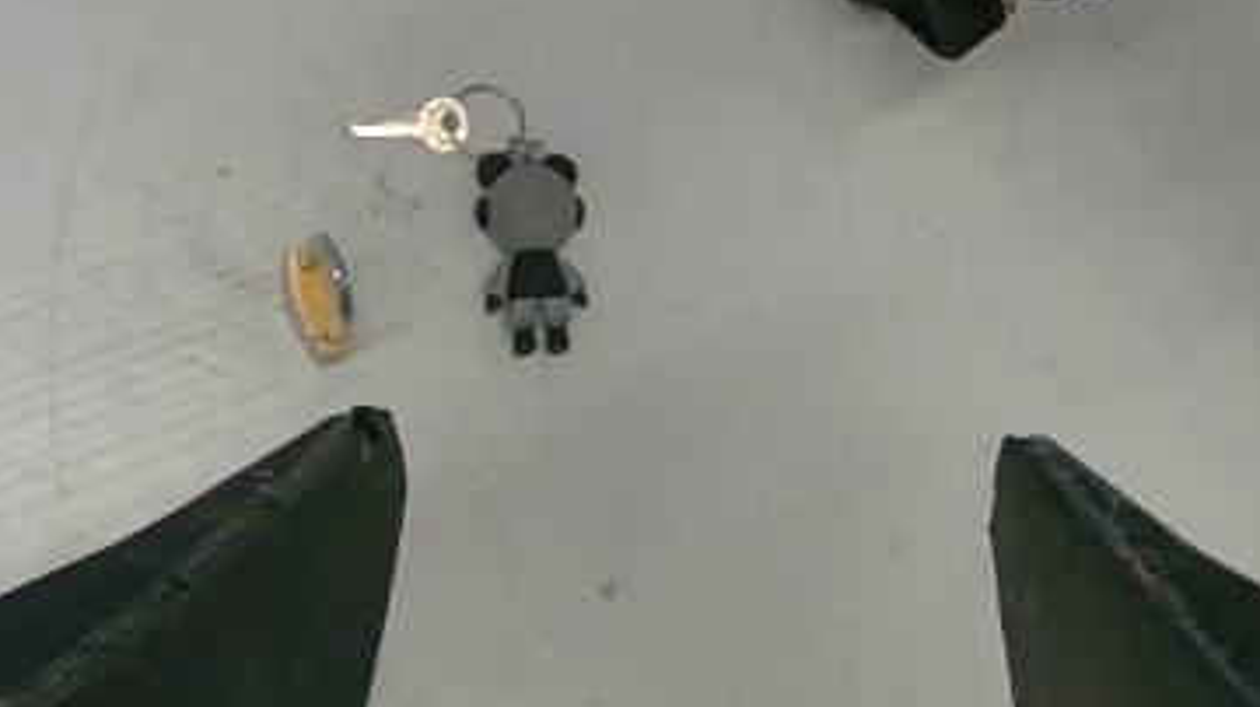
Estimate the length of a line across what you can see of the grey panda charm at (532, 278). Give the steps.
Real size ≈ 5.9 cm
Opposite edges: (532, 145), (532, 351)
Apparent size = 351 − 145 = 206 px
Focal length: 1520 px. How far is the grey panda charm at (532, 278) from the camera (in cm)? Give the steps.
Depth = focal length × real size ÷ apparent size = 1520 × 5.9 ÷ 206 = 43.5 cm
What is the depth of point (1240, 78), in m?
0.545
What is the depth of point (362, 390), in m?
0.421
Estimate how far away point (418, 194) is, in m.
0.434
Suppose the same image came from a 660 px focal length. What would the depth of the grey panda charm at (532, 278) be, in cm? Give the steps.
Depth = focal length × real size ÷ apparent size = 660 × 5.9 ÷ 206 = 18.9 cm
